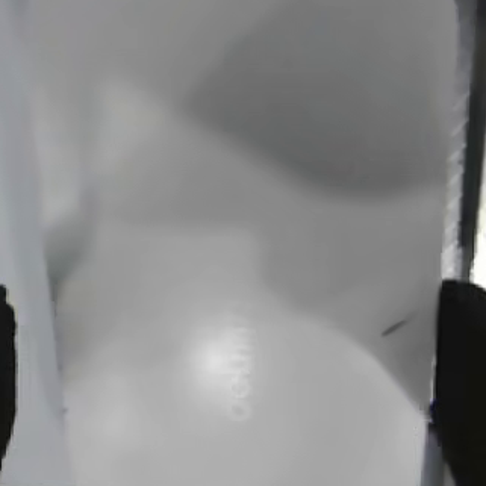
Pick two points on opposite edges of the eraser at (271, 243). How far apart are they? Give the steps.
Actual span ≈ 6.3 cm
Endpoints: (46, 243), (441, 243)
Span in the image = 441 - 46 = 395 px
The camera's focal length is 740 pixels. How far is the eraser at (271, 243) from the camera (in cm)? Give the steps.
Depth = focal length × actual span / span in the image = 740 × 6.3 / 395 = 11.8 cm
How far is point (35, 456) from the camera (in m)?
0.18
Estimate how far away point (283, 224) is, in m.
0.12
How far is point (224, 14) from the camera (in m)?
0.11
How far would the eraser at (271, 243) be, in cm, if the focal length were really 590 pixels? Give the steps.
Depth = focal length × actual span / span in the image = 590 × 6.3 / 395 = 9.4 cm
